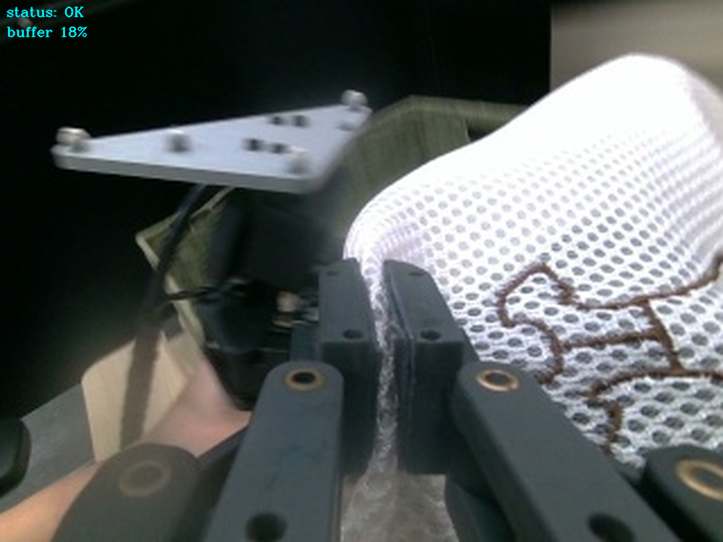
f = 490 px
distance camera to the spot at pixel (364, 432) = 3.2 inches
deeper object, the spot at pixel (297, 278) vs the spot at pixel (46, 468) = the spot at pixel (46, 468)
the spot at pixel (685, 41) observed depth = 49.2 inches
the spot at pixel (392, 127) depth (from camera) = 24.0 inches
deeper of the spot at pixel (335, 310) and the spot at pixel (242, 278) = the spot at pixel (242, 278)
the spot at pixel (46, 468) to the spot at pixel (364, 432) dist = 62.4 inches
